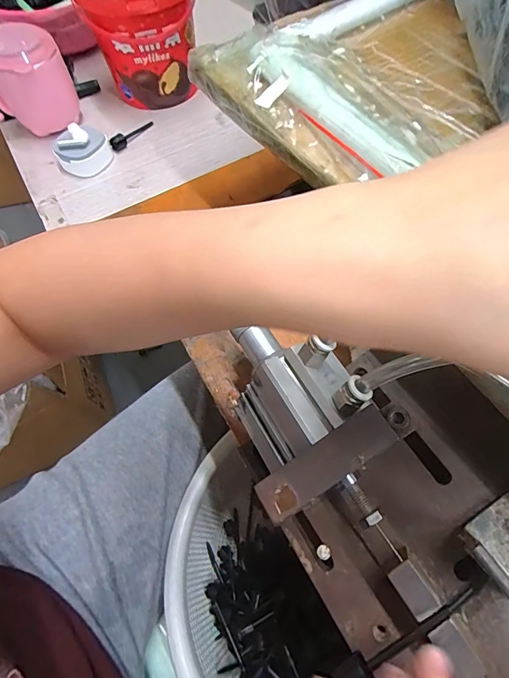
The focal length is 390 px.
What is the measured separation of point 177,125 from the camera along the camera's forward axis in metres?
0.470

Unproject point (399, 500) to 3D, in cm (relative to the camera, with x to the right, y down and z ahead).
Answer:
(8.5, 9.2, 23.0)

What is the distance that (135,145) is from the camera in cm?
45.5

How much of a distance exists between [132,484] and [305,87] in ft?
1.301

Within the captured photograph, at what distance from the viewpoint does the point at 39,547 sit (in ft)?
1.233

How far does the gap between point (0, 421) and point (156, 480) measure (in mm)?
324

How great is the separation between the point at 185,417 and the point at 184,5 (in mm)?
460

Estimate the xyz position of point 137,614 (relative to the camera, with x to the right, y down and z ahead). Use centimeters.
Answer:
(-11.2, 26.3, 39.9)

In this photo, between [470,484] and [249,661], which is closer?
[470,484]

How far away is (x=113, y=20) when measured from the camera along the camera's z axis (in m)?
0.374

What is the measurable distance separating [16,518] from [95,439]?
0.100 metres

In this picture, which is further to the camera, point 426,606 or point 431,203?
point 426,606

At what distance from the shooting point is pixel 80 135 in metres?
0.400

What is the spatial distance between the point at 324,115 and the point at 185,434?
14.41 inches

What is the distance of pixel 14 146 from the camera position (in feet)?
1.489

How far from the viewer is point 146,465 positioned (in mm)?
434

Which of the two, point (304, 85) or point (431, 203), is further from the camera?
point (304, 85)

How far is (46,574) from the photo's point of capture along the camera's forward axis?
35.9 cm

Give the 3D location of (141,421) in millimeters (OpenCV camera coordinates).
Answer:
(-131, 94, 464)

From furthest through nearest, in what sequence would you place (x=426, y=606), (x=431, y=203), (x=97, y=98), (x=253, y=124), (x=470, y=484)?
(x=97, y=98)
(x=253, y=124)
(x=470, y=484)
(x=426, y=606)
(x=431, y=203)

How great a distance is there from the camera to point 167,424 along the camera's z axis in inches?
18.15

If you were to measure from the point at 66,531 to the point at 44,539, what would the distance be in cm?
1.9

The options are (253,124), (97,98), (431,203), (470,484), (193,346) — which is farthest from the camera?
(97,98)
